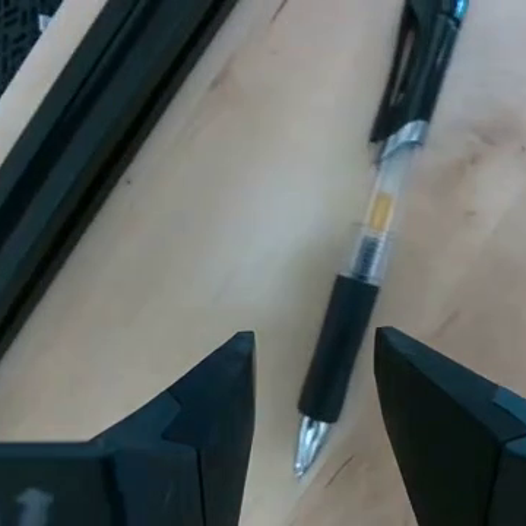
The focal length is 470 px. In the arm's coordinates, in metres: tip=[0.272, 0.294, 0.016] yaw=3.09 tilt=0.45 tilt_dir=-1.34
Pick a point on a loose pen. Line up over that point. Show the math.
Loose pen: pixel (360, 316)
Going straight down, the gripper lands at: (314, 346)
Offset right in the image ≈ 0.012 m
Offset up in the image ≈ 0.008 m
Image right, in the arm's axes = (cos(yaw), sin(yaw)) = (cos(3.09), sin(3.09)) = (-0.999, 0.052)
Image up, in the arm's axes = (-sin(yaw), cos(yaw)) = (-0.052, -0.999)
Move = offset right × image right + offset up × image up = 0.012 × (-0.999, 0.052) + 0.008 × (-0.052, -0.999) = (-0.012, -0.007) m
New position = tip + move = (0.272, 0.294) + (-0.012, -0.007) = (0.260, 0.287) m
Length of the move = √((-0.012)² + (-0.007)²) = 0.014 m
Lined up already (within 0.02 m)? 0.014 < 0.02, so yes
